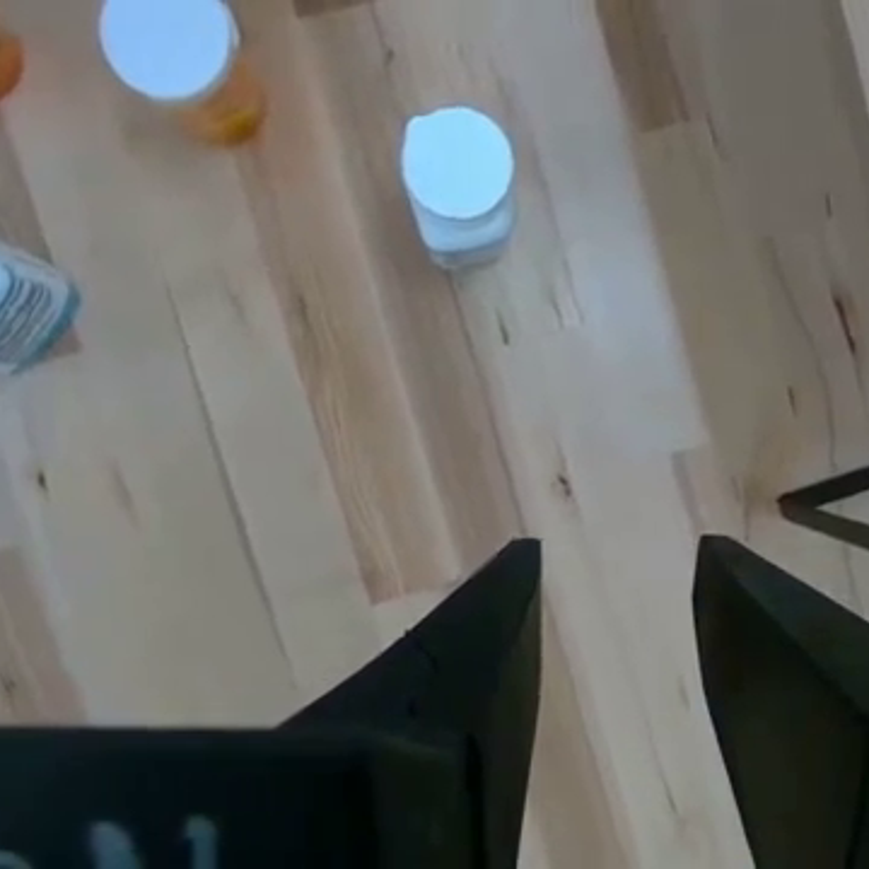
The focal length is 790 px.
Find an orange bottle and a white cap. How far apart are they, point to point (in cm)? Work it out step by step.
Orange bottle: at (167, 37), depth: about 27.5 cm
White cap: at (457, 153), depth: about 27.3 cm
Offset across the image: about 11.1 cm
Depth offset = 27.5 - 27.3 = 0.2 cm
Straight-line distance = sqrt(offset across the image^2 + depth offset^2) = sqrt(11.1^2 + 0.2^2) = 11.1 cm
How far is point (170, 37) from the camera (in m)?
0.28
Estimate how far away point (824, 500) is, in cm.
38.5
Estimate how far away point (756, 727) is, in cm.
8.2
